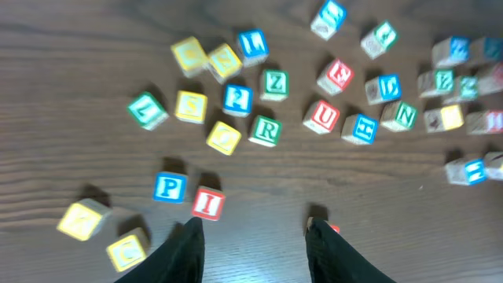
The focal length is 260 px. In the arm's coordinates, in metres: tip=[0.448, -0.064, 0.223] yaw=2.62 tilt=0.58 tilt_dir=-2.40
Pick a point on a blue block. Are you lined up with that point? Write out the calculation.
Blue block: pixel (170, 187)
Spot straight below the gripper: (215, 185)
Error right in the image: about -0.051 m
Error up in the image: about 0.001 m
Image right, in the arm's axes = (cos(yaw), sin(yaw)) = (cos(2.62), sin(2.62)) = (-0.867, 0.498)
Image up, in the arm's axes = (-sin(yaw), cos(yaw)) = (-0.498, -0.867)
Move = error right * image right + error up * image up = -0.051 * (-0.867, 0.498) + 0.001 * (-0.498, -0.867) = (0.044, -0.026) m
Goal = tip + move = (0.448, -0.064) + (0.044, -0.026) = (0.492, -0.090) m
Length of the move = sqrt(0.044^2 + (-0.026)^2) = 0.051 m
Lined up (within 0.02 m)? 0.051 >= 0.02, so no
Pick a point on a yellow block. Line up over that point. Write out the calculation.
Yellow block: pixel (224, 137)
Spot straight below the gripper: (215, 185)
Error right in the image: about 0.007 m
Error up in the image: about 0.057 m
Image right, in the arm's axes = (cos(yaw), sin(yaw)) = (cos(2.62), sin(2.62)) = (-0.867, 0.498)
Image up, in the arm's axes = (-sin(yaw), cos(yaw)) = (-0.498, -0.867)
Move = error right * image right + error up * image up = 0.007 * (-0.867, 0.498) + 0.057 * (-0.498, -0.867) = (-0.034, -0.046) m
Goal = tip + move = (0.448, -0.064) + (-0.034, -0.046) = (0.414, -0.110) m
Length of the move = sqrt((-0.034)^2 + (-0.046)^2) = 0.057 m
Lined up already (within 0.02 m)? 0.057 >= 0.02, so no
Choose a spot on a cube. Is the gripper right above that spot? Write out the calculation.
Cube: pixel (82, 220)
Spot straight below the gripper: (215, 185)
Error right in the image: about -0.137 m
Error up in the image: about -0.034 m
Image right, in the arm's axes = (cos(yaw), sin(yaw)) = (cos(2.62), sin(2.62)) = (-0.867, 0.498)
Image up, in the arm's axes = (-sin(yaw), cos(yaw)) = (-0.498, -0.867)
Move = error right * image right + error up * image up = -0.137 * (-0.867, 0.498) + (-0.034) * (-0.498, -0.867) = (0.136, -0.039) m
Goal = tip + move = (0.448, -0.064) + (0.136, -0.039) = (0.584, -0.103) m
Length of the move = sqrt(0.136^2 + (-0.039)^2) = 0.141 m
Lined up (within 0.02 m)? 0.141 >= 0.02, so no
